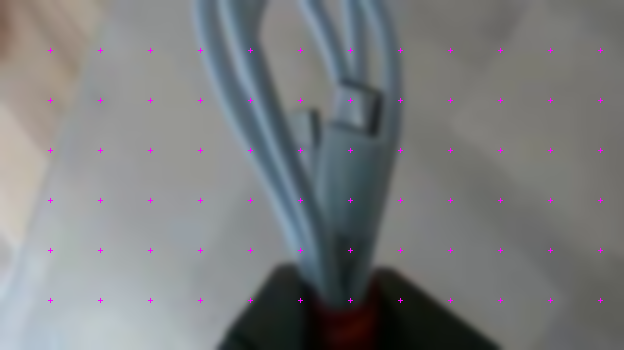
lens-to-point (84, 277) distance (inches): 9.4
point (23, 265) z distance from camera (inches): 10.6
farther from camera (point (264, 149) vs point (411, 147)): point (411, 147)
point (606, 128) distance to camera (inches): 4.8
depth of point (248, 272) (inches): 7.2
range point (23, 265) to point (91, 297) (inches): 2.3
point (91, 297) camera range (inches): 9.3
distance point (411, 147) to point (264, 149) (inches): 2.6
